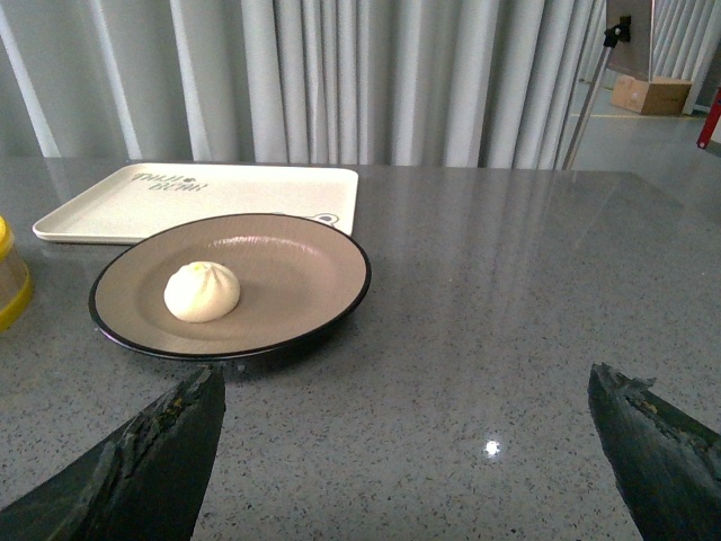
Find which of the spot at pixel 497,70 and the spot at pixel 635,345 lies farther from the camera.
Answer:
spot at pixel 497,70
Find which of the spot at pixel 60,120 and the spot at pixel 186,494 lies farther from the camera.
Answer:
spot at pixel 60,120
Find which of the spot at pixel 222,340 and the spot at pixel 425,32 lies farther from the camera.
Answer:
spot at pixel 425,32
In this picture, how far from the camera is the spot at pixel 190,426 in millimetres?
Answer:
84
